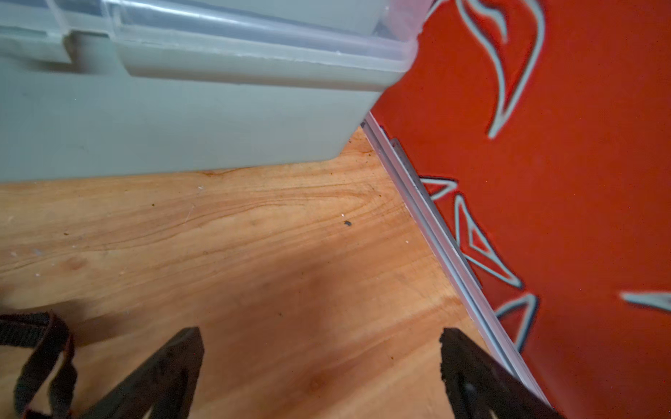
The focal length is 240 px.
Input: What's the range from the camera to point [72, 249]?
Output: I'd estimate 14.0 cm.
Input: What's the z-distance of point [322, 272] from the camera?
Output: I'd estimate 19.1 cm.
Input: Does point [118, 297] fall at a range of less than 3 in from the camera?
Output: Nope.
